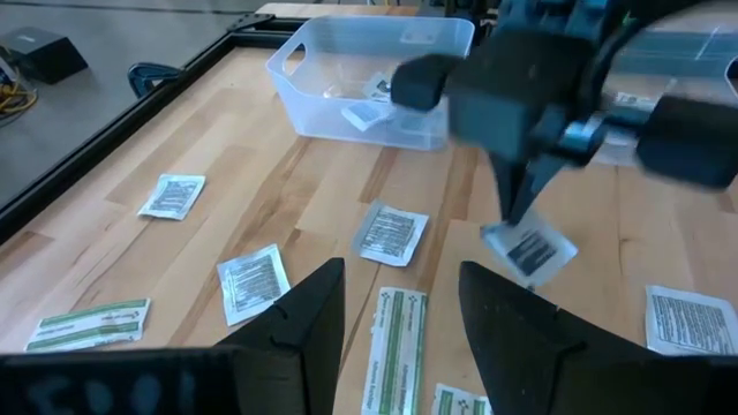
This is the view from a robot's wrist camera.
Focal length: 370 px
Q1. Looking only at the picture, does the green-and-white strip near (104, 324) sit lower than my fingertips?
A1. Yes

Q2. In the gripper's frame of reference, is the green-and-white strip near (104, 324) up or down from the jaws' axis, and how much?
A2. Down: 12.5 cm

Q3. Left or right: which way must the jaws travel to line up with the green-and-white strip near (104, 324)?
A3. Left

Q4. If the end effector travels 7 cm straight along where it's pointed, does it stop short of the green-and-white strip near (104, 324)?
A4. Yes

